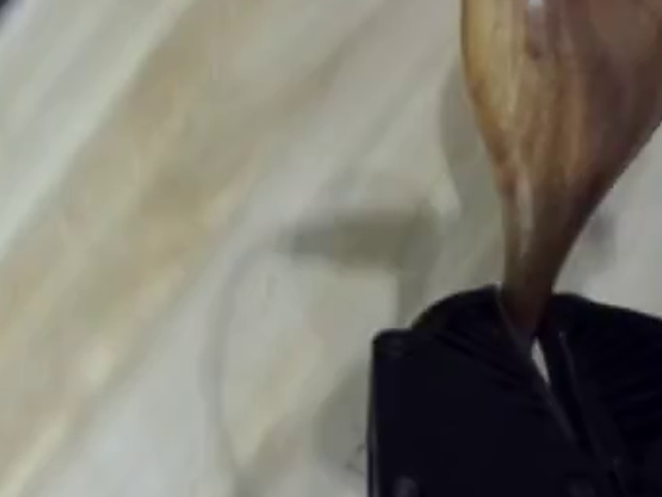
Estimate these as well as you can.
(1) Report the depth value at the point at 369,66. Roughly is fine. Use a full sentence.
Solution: Judging by eye, the point at 369,66 is 38 cm from the camera.
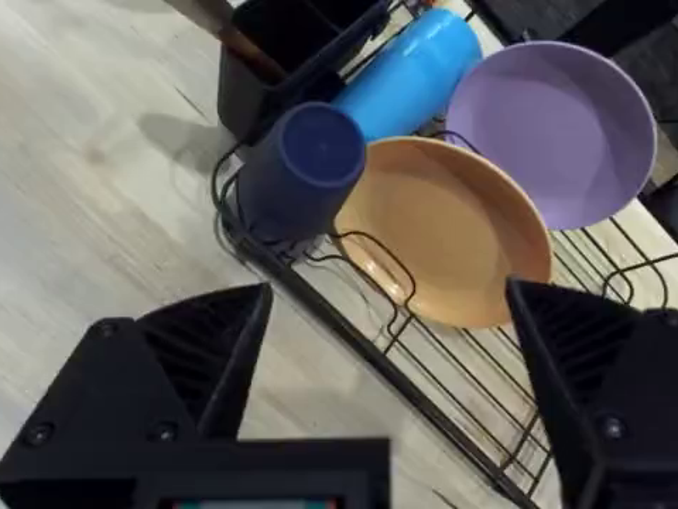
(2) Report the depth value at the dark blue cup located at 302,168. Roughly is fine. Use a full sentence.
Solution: Judging by eye, the dark blue cup located at 302,168 is 28 cm from the camera.
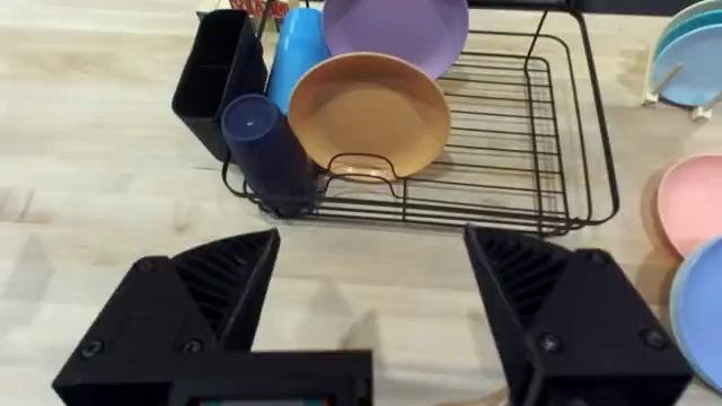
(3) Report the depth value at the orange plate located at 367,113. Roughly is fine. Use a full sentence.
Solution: Judging by eye, the orange plate located at 367,113 is 45 cm from the camera.
